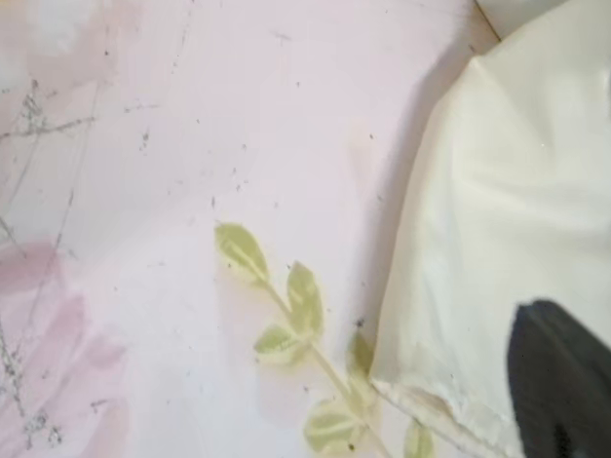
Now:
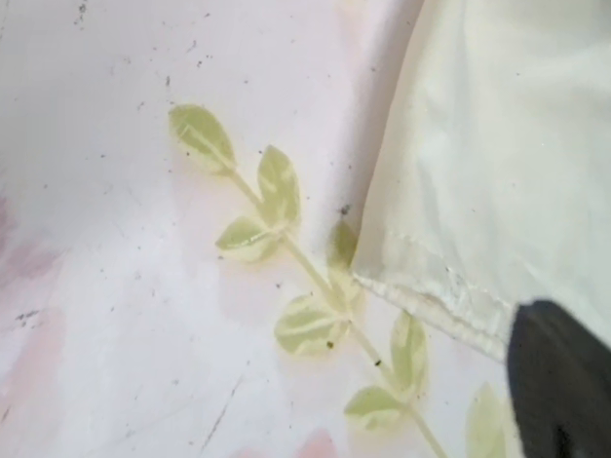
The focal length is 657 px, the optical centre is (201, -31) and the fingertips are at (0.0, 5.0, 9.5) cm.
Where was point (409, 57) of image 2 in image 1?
[412, 188]
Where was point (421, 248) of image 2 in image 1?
[430, 354]
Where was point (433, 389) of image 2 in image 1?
out of view
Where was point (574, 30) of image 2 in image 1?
[545, 174]
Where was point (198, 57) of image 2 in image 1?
[237, 181]
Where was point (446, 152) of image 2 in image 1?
[444, 272]
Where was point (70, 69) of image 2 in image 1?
[136, 188]
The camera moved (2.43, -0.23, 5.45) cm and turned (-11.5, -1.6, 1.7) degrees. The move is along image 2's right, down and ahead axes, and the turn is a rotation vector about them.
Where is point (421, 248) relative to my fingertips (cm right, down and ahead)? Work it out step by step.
Match in image 1: (430, 354)
Lens distortion: small, but non-square pixels can throw off triangulation
Estimated depth: about 20.7 cm
Right of the camera: about 6.9 cm
Down from the camera: about 8.3 cm
Offset = (right, down, depth) - fingertips = (6.9, 8.3, 20.7) - (0.0, 5.0, 9.5) = (6.9, 3.3, 11.2) cm
Between the fingers? no
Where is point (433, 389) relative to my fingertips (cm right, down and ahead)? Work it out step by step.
Match in image 1: out of view, so can't triangulate
Estimated depth: about 21.7 cm
Right of the camera: about 7.7 cm
Down from the camera: about 13.0 cm
Offset = (right, down, depth) - fingertips = (7.7, 13.0, 21.7) - (0.0, 5.0, 9.5) = (7.7, 8.0, 12.2) cm
Between the fingers? no
